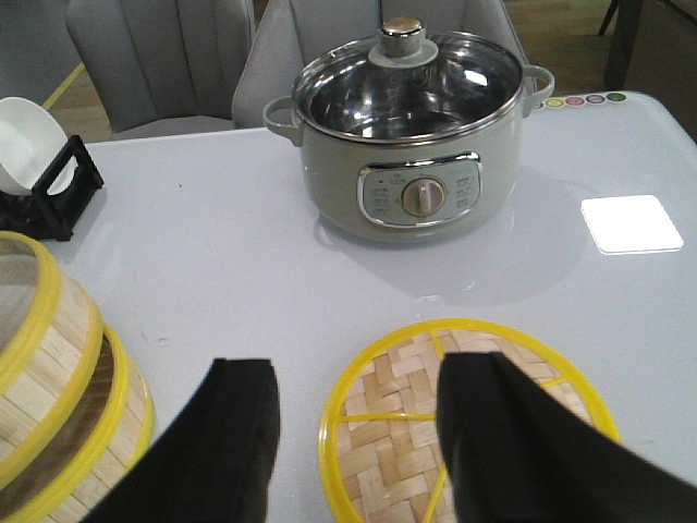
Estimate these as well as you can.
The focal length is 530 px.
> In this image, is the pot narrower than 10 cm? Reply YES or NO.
NO
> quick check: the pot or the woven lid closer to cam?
the woven lid
